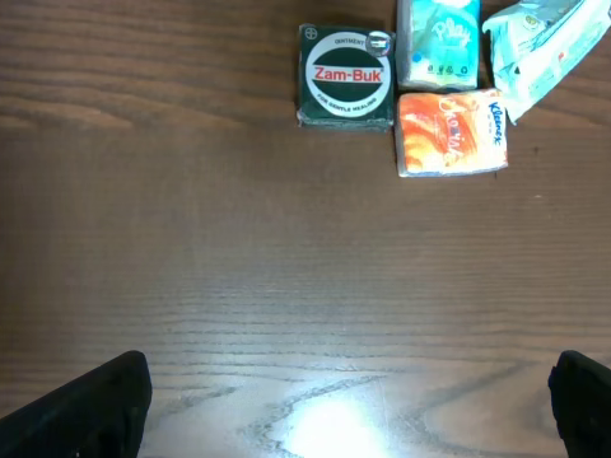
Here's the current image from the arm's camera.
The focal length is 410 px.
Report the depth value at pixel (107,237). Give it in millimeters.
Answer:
292 millimetres
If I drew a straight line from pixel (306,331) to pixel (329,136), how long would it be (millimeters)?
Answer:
139 millimetres
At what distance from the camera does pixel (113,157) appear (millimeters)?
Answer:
291 millimetres
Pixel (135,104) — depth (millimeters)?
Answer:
290 millimetres
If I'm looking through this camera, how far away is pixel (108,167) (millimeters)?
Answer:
291 millimetres
